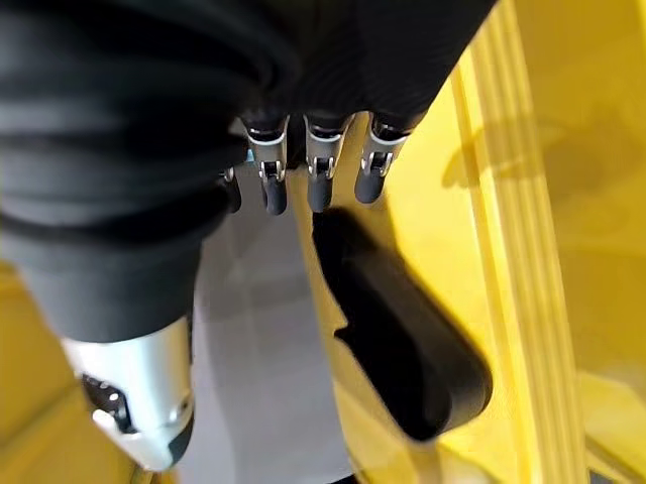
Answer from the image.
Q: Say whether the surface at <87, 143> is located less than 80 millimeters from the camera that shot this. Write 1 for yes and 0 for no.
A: 1
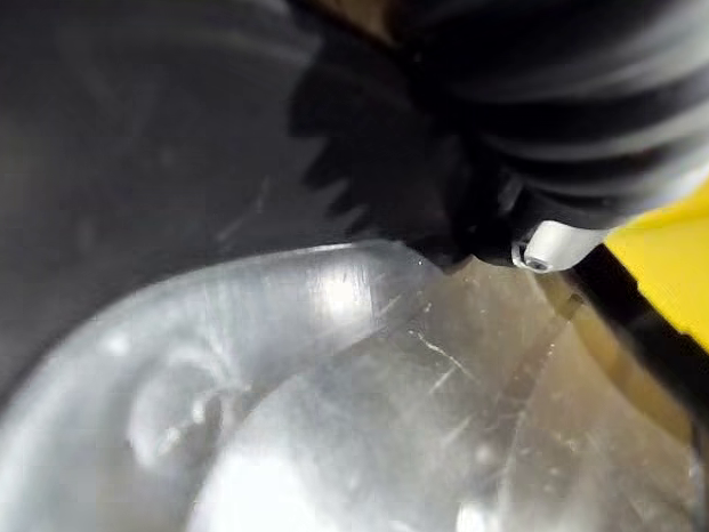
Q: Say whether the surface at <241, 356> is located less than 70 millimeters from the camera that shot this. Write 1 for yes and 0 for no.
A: 0
